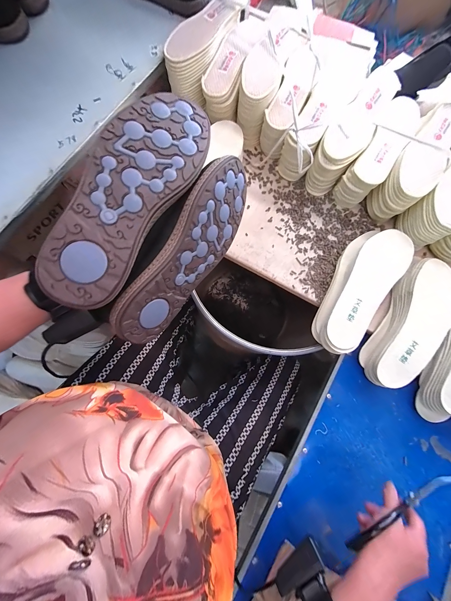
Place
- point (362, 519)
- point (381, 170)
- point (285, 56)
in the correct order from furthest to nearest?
point (285, 56) > point (381, 170) > point (362, 519)

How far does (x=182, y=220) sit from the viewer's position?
261 millimetres

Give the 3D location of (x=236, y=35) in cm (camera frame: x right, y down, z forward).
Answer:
(2.2, -55.2, 47.0)

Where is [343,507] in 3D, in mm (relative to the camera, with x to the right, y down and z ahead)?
(215, 376, 411)

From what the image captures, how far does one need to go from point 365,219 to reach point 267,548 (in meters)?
0.69

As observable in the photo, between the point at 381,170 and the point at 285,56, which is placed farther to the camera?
the point at 285,56

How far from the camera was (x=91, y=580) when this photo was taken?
14.0 centimetres

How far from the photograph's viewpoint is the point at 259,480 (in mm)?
742

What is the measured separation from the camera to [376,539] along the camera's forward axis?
28.9 centimetres

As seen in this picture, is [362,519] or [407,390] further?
[407,390]

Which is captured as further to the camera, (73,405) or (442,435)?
(442,435)

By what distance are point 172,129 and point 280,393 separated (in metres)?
0.50

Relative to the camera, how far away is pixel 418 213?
421 millimetres

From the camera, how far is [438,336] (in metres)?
0.39

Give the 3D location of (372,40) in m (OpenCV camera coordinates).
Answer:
(0.435, -0.770, 0.669)

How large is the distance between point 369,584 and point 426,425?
11.13 inches

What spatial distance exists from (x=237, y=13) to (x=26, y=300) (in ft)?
2.18

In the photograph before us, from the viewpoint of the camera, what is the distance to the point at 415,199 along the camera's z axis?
0.40 meters

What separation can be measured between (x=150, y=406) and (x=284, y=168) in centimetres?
52.0

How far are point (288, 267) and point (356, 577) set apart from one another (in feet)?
1.45

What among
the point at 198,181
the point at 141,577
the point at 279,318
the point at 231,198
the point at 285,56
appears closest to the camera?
the point at 141,577

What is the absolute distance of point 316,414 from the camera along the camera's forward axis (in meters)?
0.43

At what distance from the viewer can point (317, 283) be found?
451 millimetres
